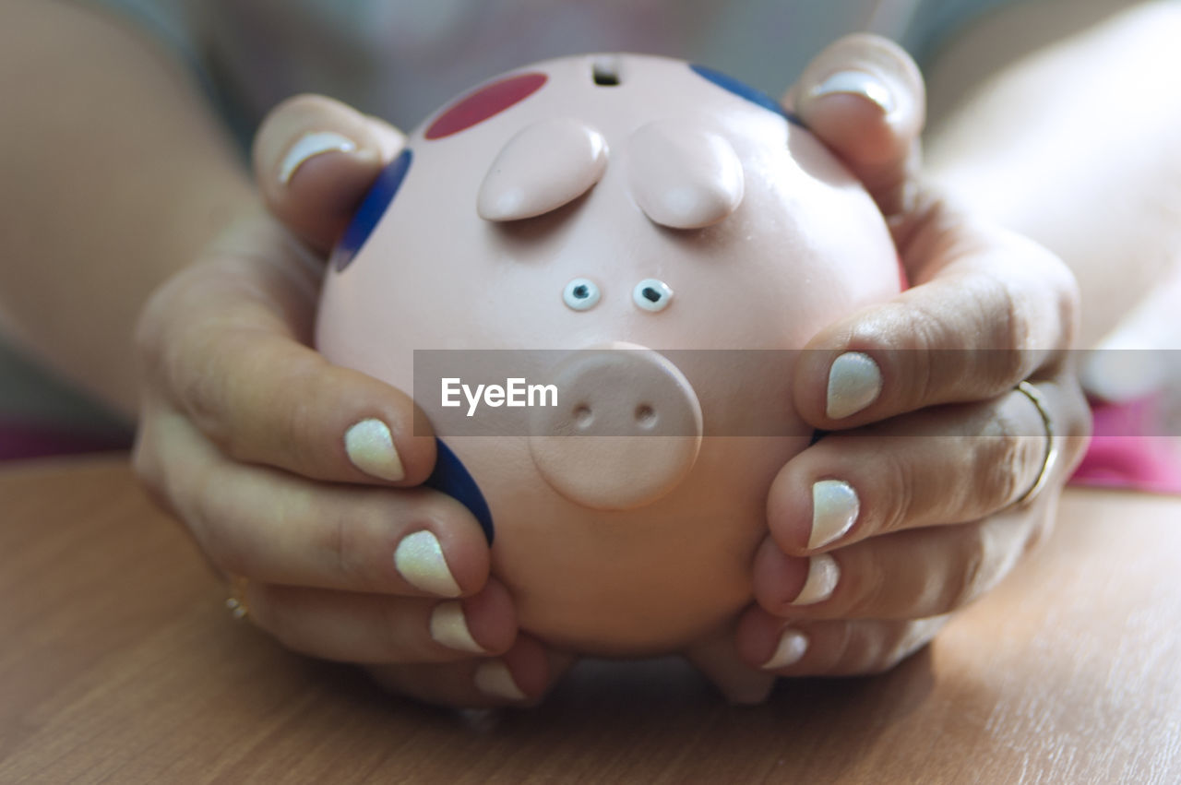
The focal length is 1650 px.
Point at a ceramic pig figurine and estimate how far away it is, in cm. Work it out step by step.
Position in the image: (610, 324)
Edge pixels: (600, 59), (619, 654)
Size in pixels = √((619 − 600)² + (654 − 59)²) = 595 px
Actual size ≈ 9.7 cm
Depth = focal length × actual size / size in pixels = 1650 × 9.7 / 595 = 26.9 cm
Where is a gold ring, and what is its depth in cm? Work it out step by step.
Position in the image: (1049, 442)
Edge pixels: (1036, 387), (1041, 490)
Size in pixels = √((1041 − 1036)² + (490 − 387)²) = 103 px
Actual size ≈ 1.9 cm
Depth = focal length × actual size / size in pixels = 1650 × 1.9 / 103 = 30.4 cm
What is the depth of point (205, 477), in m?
0.299
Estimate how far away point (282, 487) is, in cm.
28.5
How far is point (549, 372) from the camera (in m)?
0.260
